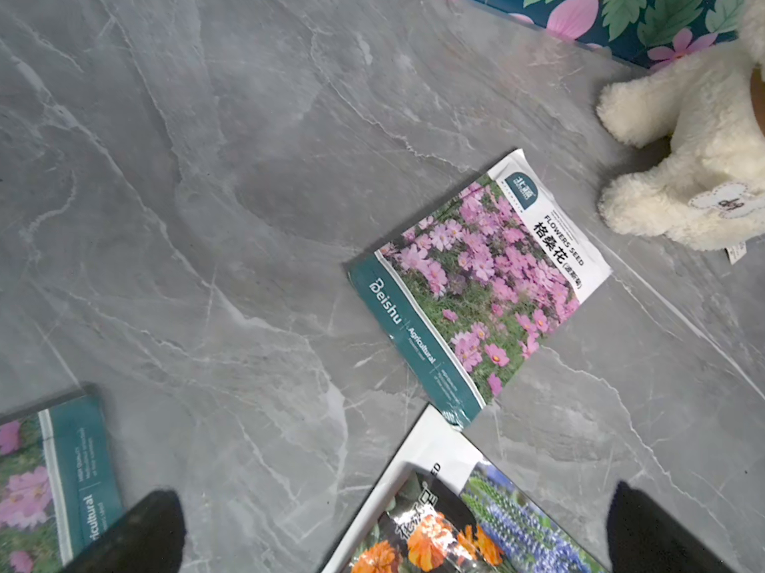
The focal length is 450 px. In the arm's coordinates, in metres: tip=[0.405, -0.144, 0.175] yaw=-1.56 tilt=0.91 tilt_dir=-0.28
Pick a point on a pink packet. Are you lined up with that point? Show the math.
Pink packet: pixel (478, 279)
Going straight down, the gripper lands at: (302, 478)
Gap right in the picture ~ 0.106 m
Gap up in the picture ~ 0.113 m
Picture right, in the arm's axes = (cos(yaw), sin(yaw)) = (cos(-1.56), sin(-1.56)) = (0.011, -1.000)
Picture up, in the arm's axes = (-sin(yaw), cos(yaw)) = (1.000, 0.011)
Move = gap right * picture right + gap up * picture up = 0.106 * (0.011, -1.000) + 0.113 * (1.000, 0.011) = (0.114, -0.105) m
Target = tip + move = (0.405, -0.144) + (0.114, -0.105) = (0.519, -0.249) m
Length of the move = sqrt(0.114**2 + (-0.105)**2) = 0.155 m
Lined up (within 0.02 m)? 0.155 >= 0.02, so no
